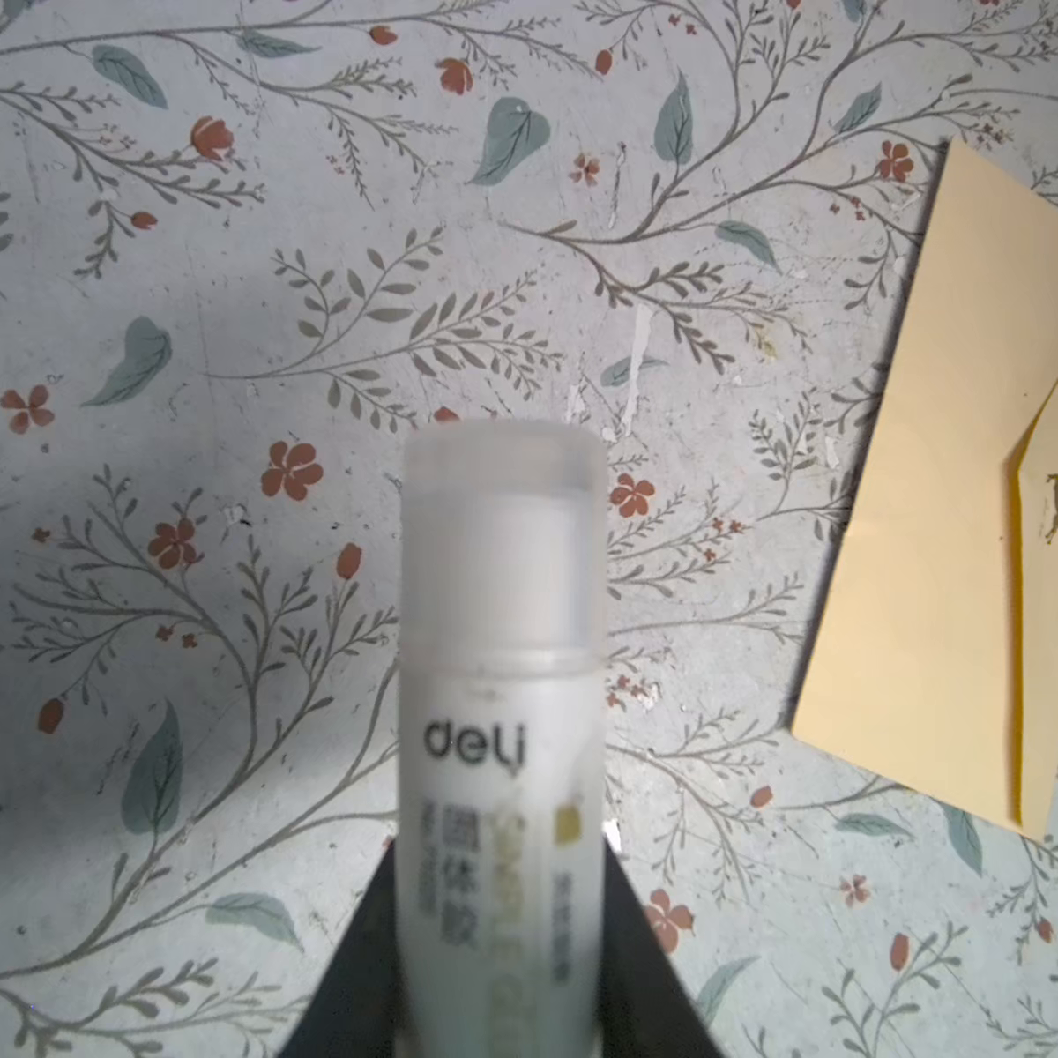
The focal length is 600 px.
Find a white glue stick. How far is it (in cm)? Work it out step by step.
Location: (499, 642)
Endpoints: (398, 739), (603, 739)
Span in pixels = 603 - 398 = 205 px
True span ≈ 2.2 cm
Distance from the camera = focal length * true span / span in pixels = 600 * 2.2 / 205 = 6.4 cm
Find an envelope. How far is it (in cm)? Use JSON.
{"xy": [975, 495], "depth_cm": 21.4}
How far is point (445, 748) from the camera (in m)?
0.062
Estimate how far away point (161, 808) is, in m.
0.157
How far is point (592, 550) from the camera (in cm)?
6.6
